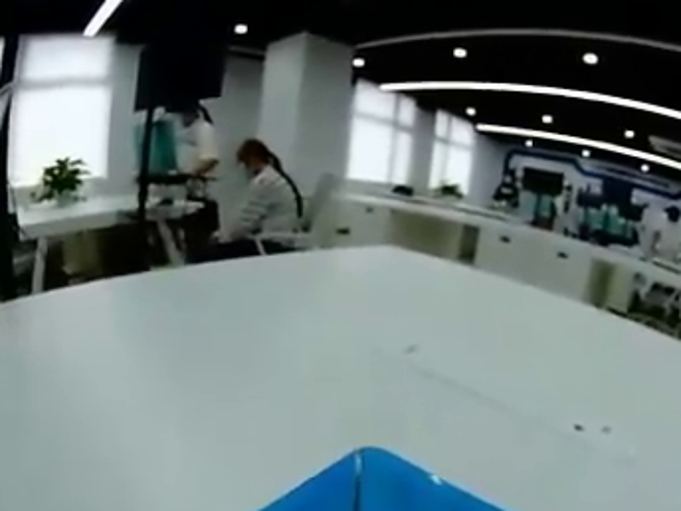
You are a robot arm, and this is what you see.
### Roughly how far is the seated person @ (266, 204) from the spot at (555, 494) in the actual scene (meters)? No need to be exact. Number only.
2.2

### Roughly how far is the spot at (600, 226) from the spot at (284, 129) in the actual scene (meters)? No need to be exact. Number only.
4.0

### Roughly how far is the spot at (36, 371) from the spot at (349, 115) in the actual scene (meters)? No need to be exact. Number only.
4.6

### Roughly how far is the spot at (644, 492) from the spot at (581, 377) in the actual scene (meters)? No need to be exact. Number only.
0.2

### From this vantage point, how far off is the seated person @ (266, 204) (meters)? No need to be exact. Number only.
2.3

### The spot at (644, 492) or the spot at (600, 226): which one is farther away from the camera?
spot at (600, 226)

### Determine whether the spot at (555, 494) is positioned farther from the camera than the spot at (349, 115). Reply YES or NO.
NO

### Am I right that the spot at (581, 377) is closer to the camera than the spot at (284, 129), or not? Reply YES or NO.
YES

